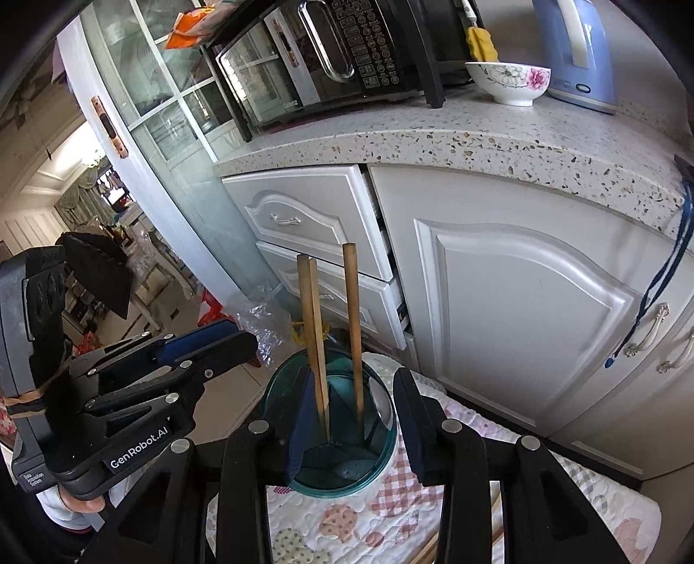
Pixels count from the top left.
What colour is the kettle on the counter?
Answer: Light blue
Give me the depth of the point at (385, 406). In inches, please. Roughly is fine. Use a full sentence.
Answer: Measured from the camera, the point at (385, 406) is 7 inches away.
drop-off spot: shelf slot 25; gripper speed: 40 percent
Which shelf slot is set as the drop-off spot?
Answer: The drop-off spot is shelf slot 25.
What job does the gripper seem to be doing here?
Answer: It seems to be sorting wooden sticks, such as chopsticks, into or out of a round container.
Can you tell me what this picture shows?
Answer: A kitchen with white cabinets and a speckled countertop, seen past black robotic grippers, with wooden sticks standing in a green container on a patchwork-style cloth.
